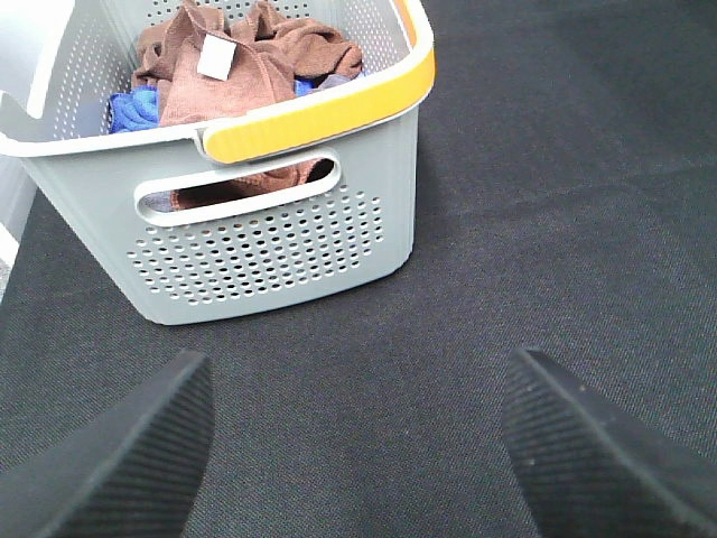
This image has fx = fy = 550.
How much is the distance from pixel (63,448) to pixel (519,204), in cm? -> That's roughly 45.5 cm.
From the viewpoint of this shot, is pixel (519,204) under 30 cm away? -> No
If you measured straight from pixel (557,80) to pixel (338,169) with a ruler, what would you get, in cm? -> My estimate is 37.5 cm.
Compared with pixel (338,169), is pixel (63,448) closer to the camera? -> Yes
how far apart pixel (362,309) and pixel (368,230)
Answer in cm. -> It's about 7.3 cm.
Guess how far pixel (501,228) is from the lens. Answer in cm. -> Approximately 47.4 cm.
